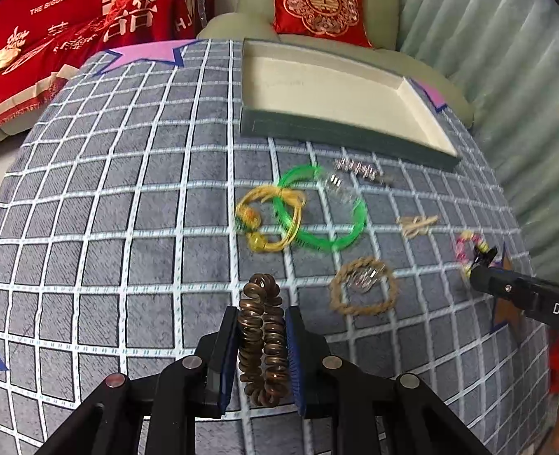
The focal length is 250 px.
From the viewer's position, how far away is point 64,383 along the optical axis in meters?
0.10

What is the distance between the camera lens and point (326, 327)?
0.527 ft

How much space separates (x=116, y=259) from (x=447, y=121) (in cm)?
57.1

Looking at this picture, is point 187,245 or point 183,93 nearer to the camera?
point 187,245

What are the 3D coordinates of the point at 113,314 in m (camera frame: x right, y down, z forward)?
(-0.109, 0.055, 0.134)

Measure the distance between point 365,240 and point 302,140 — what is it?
0.379ft

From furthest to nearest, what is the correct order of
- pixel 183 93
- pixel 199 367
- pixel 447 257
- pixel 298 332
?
pixel 183 93
pixel 447 257
pixel 298 332
pixel 199 367

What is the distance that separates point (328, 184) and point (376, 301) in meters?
0.11

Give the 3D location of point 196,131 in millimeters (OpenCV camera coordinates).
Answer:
(-79, -94, 224)

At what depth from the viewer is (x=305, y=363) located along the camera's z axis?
7.1 centimetres

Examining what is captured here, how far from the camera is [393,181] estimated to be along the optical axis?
0.25 metres

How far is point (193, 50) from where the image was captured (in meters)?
0.33

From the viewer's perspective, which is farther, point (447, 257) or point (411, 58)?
point (411, 58)

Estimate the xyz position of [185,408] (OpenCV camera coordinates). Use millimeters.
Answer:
(-23, 45, 49)

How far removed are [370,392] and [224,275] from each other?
0.404 ft

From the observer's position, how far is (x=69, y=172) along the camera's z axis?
0.17 m

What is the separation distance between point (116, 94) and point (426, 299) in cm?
40.6

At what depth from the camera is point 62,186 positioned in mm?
167

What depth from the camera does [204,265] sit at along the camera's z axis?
0.537 feet

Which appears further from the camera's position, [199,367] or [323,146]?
[323,146]

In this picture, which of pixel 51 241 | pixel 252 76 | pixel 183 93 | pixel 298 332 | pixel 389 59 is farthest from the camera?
pixel 389 59

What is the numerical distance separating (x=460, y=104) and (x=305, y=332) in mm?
1000

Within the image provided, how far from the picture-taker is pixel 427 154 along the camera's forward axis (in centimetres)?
26.2
